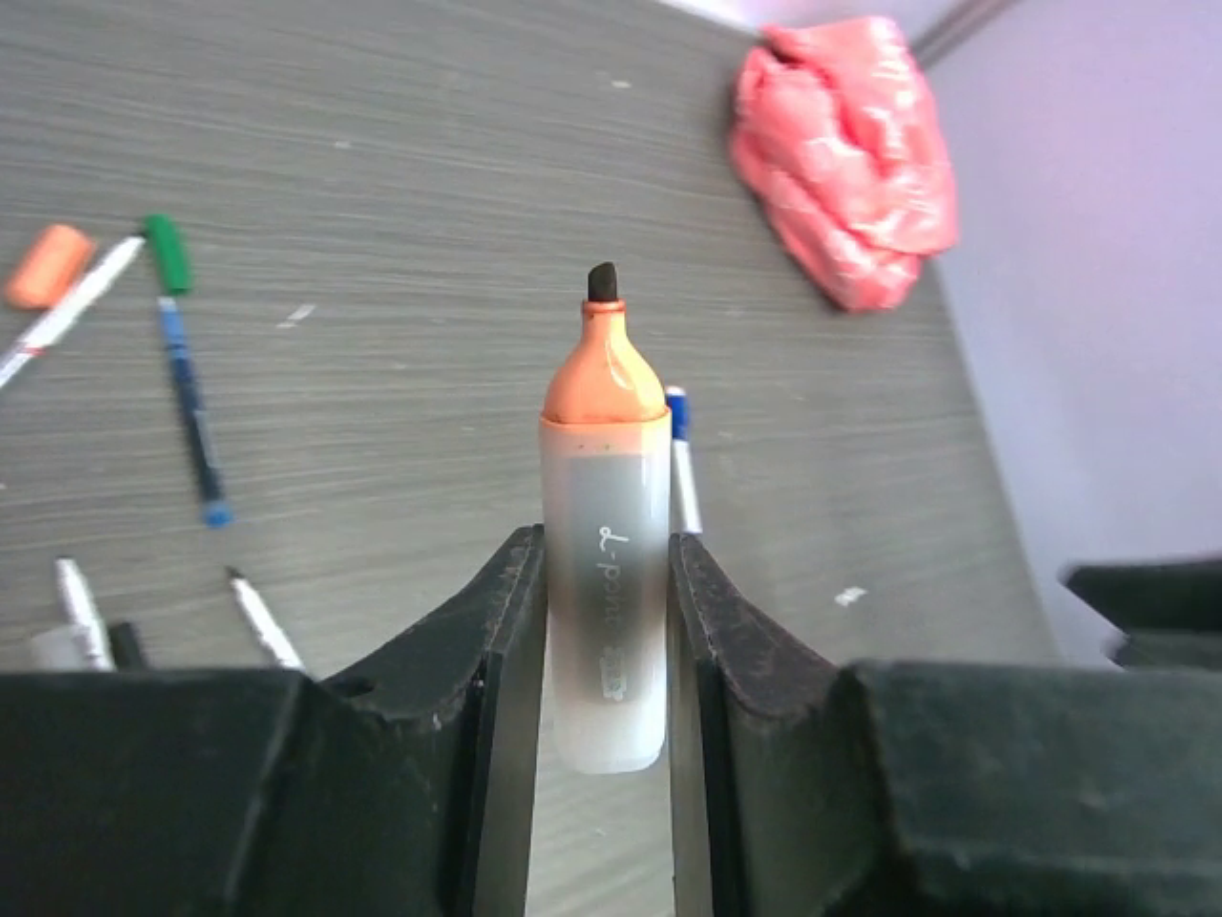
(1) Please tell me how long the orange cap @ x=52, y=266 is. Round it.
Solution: roughly 4 centimeters
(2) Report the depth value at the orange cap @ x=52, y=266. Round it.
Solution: roughly 34 centimeters
